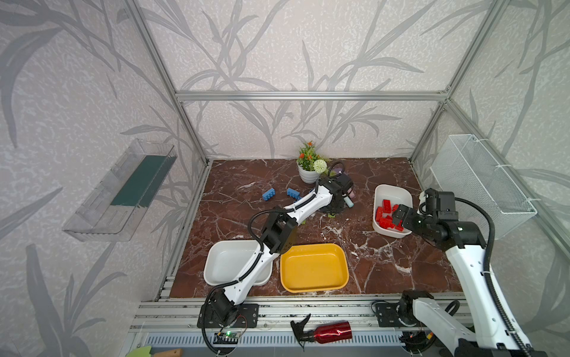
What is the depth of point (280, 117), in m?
1.071
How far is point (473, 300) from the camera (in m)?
0.430
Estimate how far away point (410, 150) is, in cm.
122.8
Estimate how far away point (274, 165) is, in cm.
121.4
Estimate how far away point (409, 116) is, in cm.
107.1
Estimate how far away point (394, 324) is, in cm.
73.2
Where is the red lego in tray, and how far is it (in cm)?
(386, 207), 100.4 cm
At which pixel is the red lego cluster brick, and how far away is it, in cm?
(379, 210), 103.5 cm
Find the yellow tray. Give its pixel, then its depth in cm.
(311, 267), 84.6 cm
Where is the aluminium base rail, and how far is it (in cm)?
(276, 315), 76.4 cm
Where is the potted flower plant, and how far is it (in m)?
(309, 163), 1.020 m
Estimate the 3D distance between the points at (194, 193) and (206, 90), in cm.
51.9
